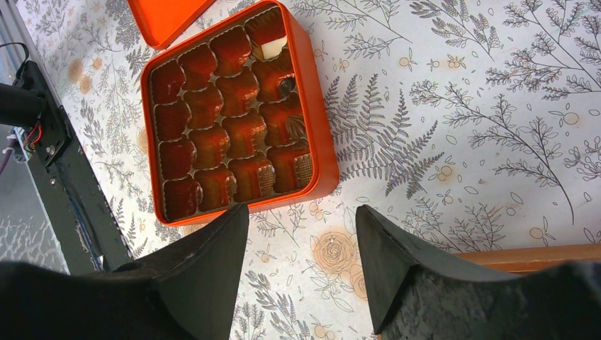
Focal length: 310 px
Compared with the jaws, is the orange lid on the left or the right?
Left
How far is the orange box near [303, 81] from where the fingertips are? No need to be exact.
153 mm
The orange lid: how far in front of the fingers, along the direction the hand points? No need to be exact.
344 mm
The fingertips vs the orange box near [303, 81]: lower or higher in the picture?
Lower
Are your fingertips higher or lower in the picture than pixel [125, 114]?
Lower
